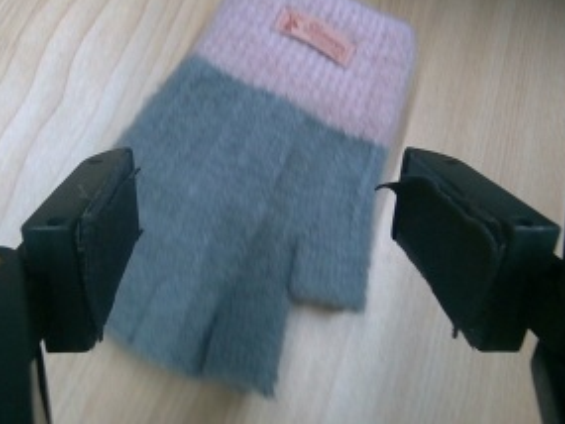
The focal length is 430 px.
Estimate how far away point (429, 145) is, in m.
0.198
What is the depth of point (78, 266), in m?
0.073
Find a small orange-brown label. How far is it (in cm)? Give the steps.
Position in the image: (298, 24)
Opposite edges: (279, 14), (352, 54)
Size in pixels = sqrt((352 - 279)**2 + (54 - 14)**2) = 83 px
Actual size ~ 3.2 cm
Distance from the camera = focal length * actual size / size in pixels = 430 * 3.2 / 83 = 16.6 cm
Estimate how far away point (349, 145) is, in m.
0.163
